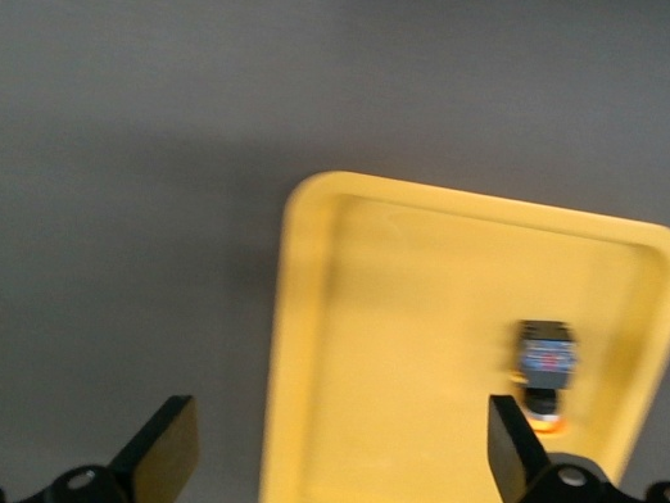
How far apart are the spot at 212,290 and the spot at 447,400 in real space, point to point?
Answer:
~20.4 centimetres
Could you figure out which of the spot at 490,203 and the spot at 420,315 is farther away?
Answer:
the spot at 420,315
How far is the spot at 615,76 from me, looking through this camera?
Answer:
~29.2 centimetres
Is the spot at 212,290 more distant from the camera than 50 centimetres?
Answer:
no
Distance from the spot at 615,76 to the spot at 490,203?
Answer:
~10.9 centimetres
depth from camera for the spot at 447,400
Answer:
~38.9 centimetres
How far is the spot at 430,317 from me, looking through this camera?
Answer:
~36.7 centimetres
